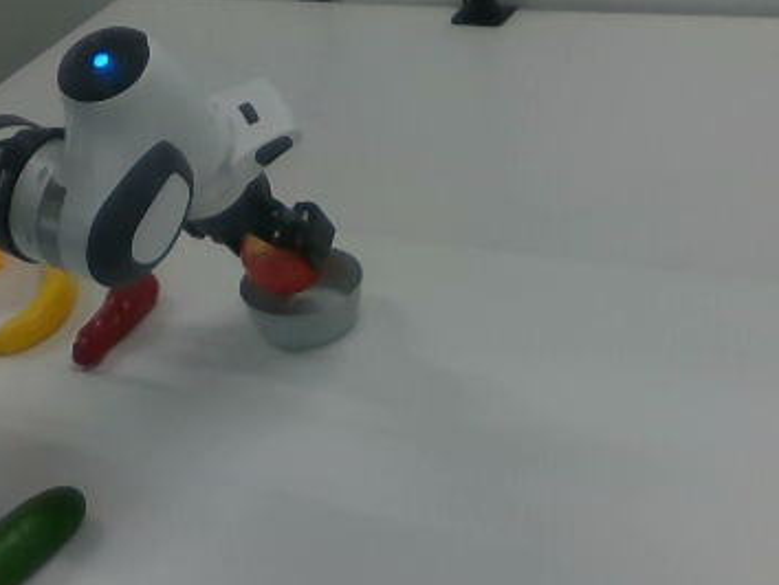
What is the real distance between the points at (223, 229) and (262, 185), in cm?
4.9
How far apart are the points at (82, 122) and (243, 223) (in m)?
0.213
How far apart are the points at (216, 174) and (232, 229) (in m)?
0.088
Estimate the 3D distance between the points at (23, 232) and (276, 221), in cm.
24.7
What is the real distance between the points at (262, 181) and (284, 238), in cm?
7.3
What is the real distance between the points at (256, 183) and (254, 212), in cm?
2.5
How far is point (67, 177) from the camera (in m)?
0.939
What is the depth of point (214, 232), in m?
1.112
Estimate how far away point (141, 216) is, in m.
0.939
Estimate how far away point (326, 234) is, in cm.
116.6
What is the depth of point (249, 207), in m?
1.097
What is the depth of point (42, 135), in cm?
98.8
